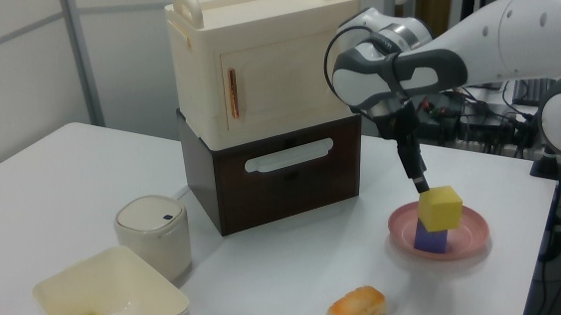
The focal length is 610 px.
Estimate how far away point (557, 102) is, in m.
0.65
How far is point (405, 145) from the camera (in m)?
1.11
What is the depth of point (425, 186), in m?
1.12
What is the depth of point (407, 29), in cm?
97.2
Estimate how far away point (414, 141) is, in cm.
112.9
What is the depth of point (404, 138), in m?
1.11
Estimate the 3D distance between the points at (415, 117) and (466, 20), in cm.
31.7
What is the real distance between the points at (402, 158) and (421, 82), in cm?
26.0
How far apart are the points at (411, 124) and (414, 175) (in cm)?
9.3
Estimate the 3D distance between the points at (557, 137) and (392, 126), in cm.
45.7
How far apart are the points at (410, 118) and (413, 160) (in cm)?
7.7
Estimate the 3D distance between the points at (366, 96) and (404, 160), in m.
0.20
